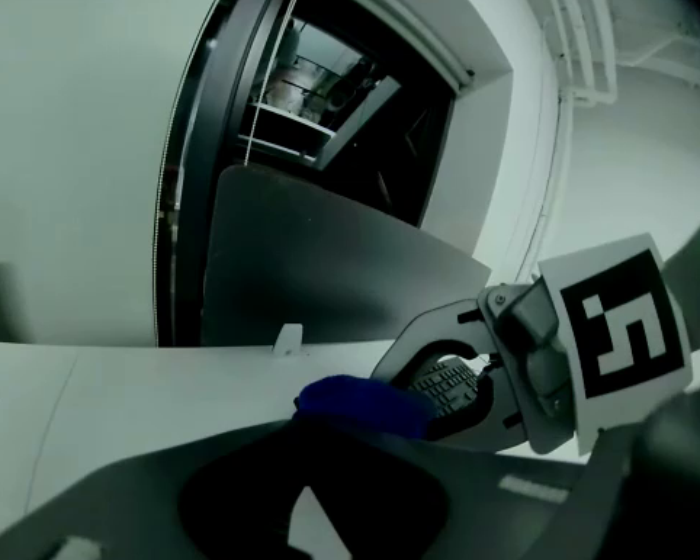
Taking point (343, 266) as the reference, how far behind it is point (243, 148) in depth? Answer in m. Tell me briefly.
Close to 0.669 meters.
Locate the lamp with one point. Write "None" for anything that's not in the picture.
None
How far is point (254, 238) located from the cloth at (362, 406)? Answer in m. Answer in a sentence. Write "None" for anything that's not in the picture.
I get 0.221 meters.
How far does the camera sit from point (471, 343)? Answer in m. Tell me briefly.
Roughly 0.133 meters.
